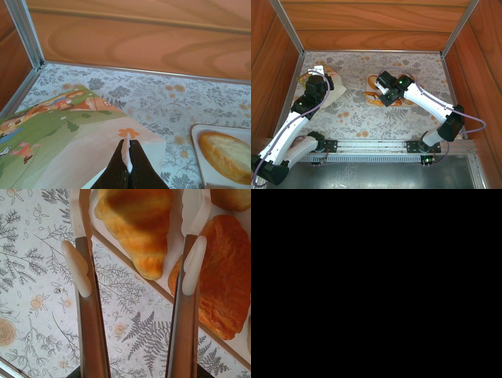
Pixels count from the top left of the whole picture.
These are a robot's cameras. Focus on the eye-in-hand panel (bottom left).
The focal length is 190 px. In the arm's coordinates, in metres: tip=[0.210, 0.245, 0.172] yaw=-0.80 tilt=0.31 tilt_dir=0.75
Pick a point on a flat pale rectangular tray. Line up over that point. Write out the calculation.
Flat pale rectangular tray: at (240, 345)
Spot straight below the gripper: (135, 310)
Offset right in the image ≈ 0.143 m
Offset up in the image ≈ -0.051 m
Image right, in the arm's axes = (cos(yaw), sin(yaw)) = (cos(-0.80), sin(-0.80)) = (0.697, -0.717)
Image up, in the arm's axes = (-sin(yaw), cos(yaw)) = (0.717, 0.697)
Move = offset right × image right + offset up × image up = 0.143 × (0.697, -0.717) + (-0.051) × (0.717, 0.697) = (0.063, -0.138) m
Target = tip + move = (0.210, 0.245) + (0.063, -0.138) = (0.273, 0.107) m
Length of the move = √(0.063² + (-0.138)²) = 0.152 m
Already lined up (within 0.02 m)? 0.152 ≥ 0.02, so no
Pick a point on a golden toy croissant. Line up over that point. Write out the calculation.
Golden toy croissant: at (135, 225)
Spot straight below the gripper: (135, 310)
Offset right in the image ≈ 0.001 m
Offset up in the image ≈ 0.095 m
Image right, in the arm's axes = (cos(yaw), sin(yaw)) = (cos(-0.80), sin(-0.80)) = (0.697, -0.717)
Image up, in the arm's axes = (-sin(yaw), cos(yaw)) = (0.717, 0.697)
Move = offset right × image right + offset up × image up = 0.001 × (0.697, -0.717) + 0.095 × (0.717, 0.697) = (0.069, 0.065) m
Target = tip + move = (0.210, 0.245) + (0.069, 0.065) = (0.279, 0.310) m
Length of the move = √(0.069² + 0.065²) = 0.095 m
Already lined up (within 0.02 m)? 0.095 ≥ 0.02, so no
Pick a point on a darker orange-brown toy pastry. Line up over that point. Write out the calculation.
Darker orange-brown toy pastry: at (225, 279)
Spot straight below the gripper: (135, 310)
Offset right in the image ≈ 0.094 m
Offset up in the image ≈ 0.041 m
Image right, in the arm's axes = (cos(yaw), sin(yaw)) = (cos(-0.80), sin(-0.80)) = (0.697, -0.717)
Image up, in the arm's axes = (-sin(yaw), cos(yaw)) = (0.717, 0.697)
Move = offset right × image right + offset up × image up = 0.094 × (0.697, -0.717) + 0.041 × (0.717, 0.697) = (0.095, -0.039) m
Target = tip + move = (0.210, 0.245) + (0.095, -0.039) = (0.305, 0.206) m
Length of the move = √(0.095² + (-0.039)²) = 0.103 m
Already lined up (within 0.02 m)? 0.103 ≥ 0.02, so no
